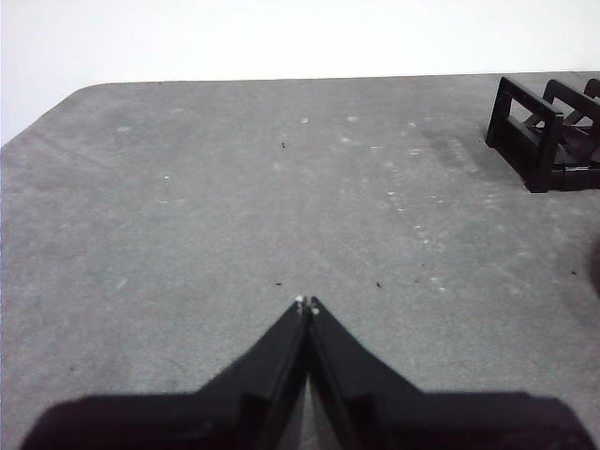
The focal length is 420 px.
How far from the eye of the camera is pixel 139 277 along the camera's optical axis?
0.32 m

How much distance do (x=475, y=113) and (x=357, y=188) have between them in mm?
273

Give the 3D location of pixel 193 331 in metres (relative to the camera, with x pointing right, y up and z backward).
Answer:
(-0.073, -0.068, -0.274)

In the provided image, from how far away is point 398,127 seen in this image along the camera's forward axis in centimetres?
55.2

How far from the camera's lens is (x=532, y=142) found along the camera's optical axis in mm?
413

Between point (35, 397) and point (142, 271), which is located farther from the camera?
point (142, 271)

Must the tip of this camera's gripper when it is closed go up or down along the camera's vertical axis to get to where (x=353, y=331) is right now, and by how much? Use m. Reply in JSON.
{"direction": "down", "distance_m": 0.041}

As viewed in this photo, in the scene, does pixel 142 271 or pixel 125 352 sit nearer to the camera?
pixel 125 352

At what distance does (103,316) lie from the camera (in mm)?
285

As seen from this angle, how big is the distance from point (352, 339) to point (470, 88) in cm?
67.3

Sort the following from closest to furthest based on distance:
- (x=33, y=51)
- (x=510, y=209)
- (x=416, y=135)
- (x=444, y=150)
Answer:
1. (x=510, y=209)
2. (x=444, y=150)
3. (x=416, y=135)
4. (x=33, y=51)

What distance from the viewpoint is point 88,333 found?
27.3cm

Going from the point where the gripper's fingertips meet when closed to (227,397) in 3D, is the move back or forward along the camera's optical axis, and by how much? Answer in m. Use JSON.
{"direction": "back", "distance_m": 0.074}

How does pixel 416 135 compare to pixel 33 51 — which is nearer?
pixel 416 135

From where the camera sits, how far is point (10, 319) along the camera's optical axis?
0.28 metres

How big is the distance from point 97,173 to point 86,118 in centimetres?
18.1

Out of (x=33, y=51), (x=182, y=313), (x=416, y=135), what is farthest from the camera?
(x=33, y=51)

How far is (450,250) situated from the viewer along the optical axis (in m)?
0.34

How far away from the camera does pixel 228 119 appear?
578 millimetres

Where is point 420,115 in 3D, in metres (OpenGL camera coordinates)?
(0.155, 0.150, -0.583)

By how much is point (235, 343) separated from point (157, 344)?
0.160 ft

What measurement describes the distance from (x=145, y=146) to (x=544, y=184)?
43.2 centimetres

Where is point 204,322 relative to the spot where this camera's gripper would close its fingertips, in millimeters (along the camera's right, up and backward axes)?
(-67, -36, -147)

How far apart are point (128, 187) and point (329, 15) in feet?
1.47

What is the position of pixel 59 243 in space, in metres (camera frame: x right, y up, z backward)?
(-0.202, -0.014, -0.350)

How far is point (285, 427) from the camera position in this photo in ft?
0.30

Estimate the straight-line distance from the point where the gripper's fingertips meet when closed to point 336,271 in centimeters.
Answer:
18.9
